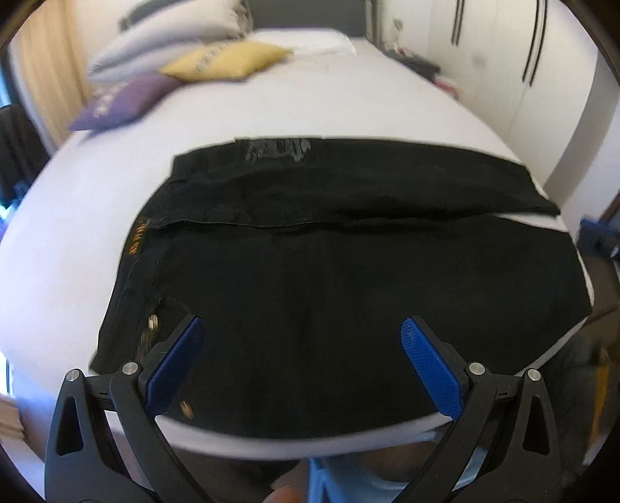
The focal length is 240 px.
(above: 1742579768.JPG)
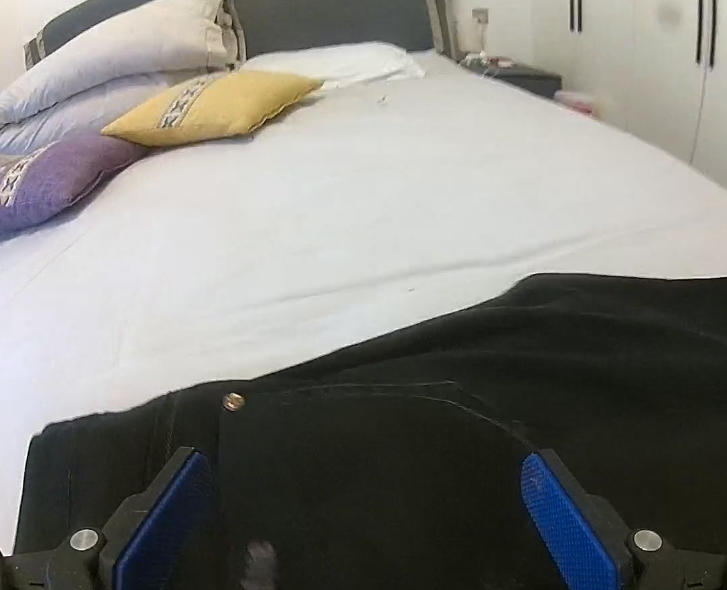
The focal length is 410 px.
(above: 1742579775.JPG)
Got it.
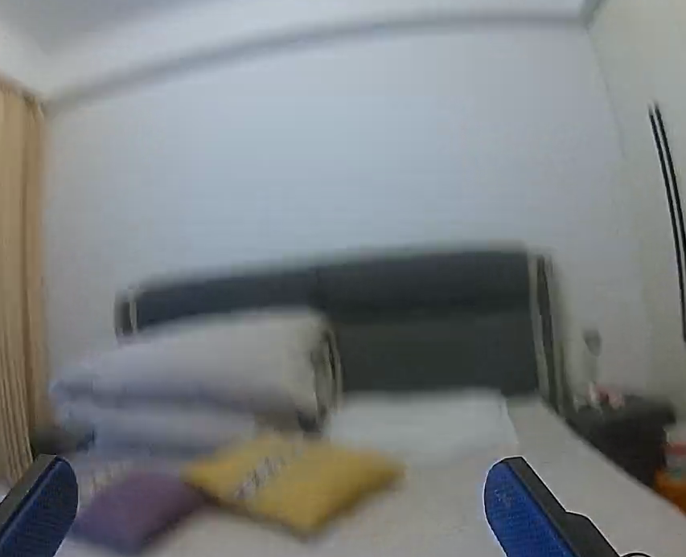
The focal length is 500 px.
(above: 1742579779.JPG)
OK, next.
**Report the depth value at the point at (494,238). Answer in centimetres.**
239.7

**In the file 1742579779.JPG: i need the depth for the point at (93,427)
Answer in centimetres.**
157.0

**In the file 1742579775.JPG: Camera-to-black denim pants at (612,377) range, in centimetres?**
17.7

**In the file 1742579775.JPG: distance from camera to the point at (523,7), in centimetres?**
187.7

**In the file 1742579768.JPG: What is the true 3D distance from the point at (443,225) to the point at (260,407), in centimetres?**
26.6

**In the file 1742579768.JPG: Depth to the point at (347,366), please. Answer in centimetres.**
17.1

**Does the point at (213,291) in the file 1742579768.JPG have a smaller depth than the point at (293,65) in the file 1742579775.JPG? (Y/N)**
Y.

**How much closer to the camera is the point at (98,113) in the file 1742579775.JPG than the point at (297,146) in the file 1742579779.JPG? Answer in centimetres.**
144.7

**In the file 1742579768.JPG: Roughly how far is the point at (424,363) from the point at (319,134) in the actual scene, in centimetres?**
38.5

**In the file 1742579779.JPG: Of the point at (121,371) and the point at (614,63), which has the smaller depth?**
point at (121,371)

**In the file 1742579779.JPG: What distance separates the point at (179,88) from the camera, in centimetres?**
263.6

